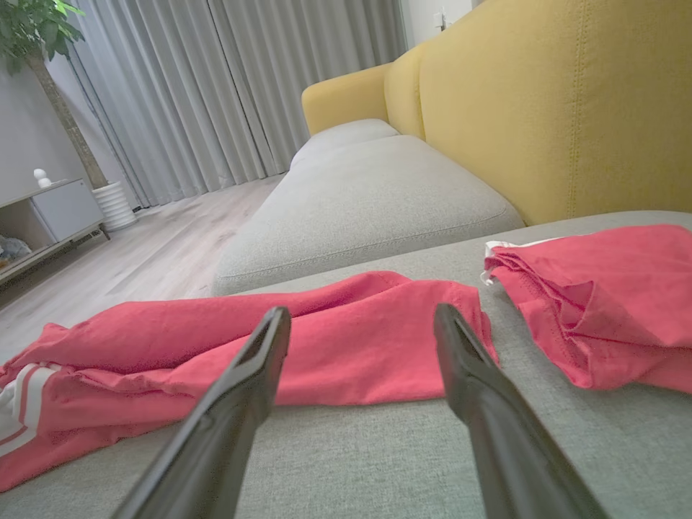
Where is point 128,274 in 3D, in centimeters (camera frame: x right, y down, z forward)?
(-113.8, 8.3, 187.8)

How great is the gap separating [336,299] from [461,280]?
11.7cm

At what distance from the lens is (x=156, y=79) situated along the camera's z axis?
337.0cm

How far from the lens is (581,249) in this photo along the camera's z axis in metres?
0.245

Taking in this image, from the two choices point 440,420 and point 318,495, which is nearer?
point 318,495

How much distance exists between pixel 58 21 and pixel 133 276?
2110 mm

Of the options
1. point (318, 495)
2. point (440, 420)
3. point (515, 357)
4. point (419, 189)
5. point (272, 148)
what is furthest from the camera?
point (272, 148)

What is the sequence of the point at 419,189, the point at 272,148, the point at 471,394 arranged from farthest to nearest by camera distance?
the point at 272,148 → the point at 419,189 → the point at 471,394

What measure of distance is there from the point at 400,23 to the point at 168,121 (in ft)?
7.580

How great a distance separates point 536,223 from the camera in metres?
0.581

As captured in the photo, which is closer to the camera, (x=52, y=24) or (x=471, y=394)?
(x=471, y=394)

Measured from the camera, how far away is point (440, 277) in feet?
1.097

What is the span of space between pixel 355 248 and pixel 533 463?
524mm

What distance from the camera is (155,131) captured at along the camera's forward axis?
3.540 m

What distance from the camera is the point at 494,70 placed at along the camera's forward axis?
658mm

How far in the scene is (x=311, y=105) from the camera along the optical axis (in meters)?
2.724

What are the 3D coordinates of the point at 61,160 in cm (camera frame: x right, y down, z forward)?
(-232.8, -81.1, 297.7)

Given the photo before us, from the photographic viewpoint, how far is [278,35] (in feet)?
10.637

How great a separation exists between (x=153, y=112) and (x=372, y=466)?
4.049 metres

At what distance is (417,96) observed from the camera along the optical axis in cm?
149.8

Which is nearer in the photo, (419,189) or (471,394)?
(471,394)

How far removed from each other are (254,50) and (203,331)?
365.6 cm

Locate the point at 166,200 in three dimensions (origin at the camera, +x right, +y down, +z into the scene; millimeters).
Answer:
(-1871, -607, 3793)
